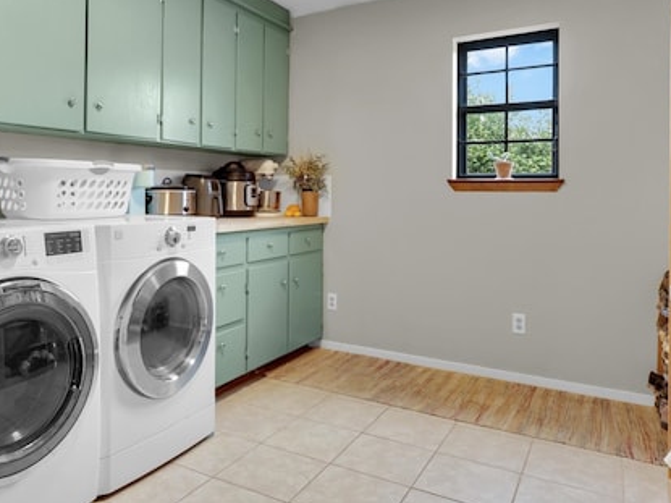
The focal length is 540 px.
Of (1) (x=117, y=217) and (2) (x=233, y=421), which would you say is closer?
(1) (x=117, y=217)

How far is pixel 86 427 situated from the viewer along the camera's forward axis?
1813 mm

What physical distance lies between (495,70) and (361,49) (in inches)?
33.8

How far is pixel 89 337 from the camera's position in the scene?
1.76 m

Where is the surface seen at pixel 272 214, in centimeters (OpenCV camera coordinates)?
(-45, -27, 377)

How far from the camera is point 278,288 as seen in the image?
332 centimetres

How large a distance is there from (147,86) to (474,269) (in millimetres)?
2149

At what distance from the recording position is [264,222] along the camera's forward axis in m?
3.09

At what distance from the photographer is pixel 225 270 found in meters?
2.83

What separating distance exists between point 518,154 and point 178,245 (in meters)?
2.15

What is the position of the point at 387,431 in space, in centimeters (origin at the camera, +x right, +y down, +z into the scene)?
(22, 81, 263)

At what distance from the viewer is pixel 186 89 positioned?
2.90 meters

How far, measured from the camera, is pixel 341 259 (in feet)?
12.4

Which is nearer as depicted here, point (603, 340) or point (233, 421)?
point (233, 421)

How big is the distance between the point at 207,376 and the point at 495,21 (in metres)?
2.54

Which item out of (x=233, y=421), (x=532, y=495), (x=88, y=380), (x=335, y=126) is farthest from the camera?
(x=335, y=126)

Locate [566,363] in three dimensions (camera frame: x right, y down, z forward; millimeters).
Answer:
(1252, 597, 3241)

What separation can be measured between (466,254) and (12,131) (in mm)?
2562

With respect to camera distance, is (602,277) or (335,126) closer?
(602,277)

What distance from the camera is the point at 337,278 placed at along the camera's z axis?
3.80 meters

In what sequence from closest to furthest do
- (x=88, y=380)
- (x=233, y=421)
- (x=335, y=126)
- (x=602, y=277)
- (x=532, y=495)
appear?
(x=88, y=380) < (x=532, y=495) < (x=233, y=421) < (x=602, y=277) < (x=335, y=126)

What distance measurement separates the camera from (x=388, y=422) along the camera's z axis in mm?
2717

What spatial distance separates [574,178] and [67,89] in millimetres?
2646
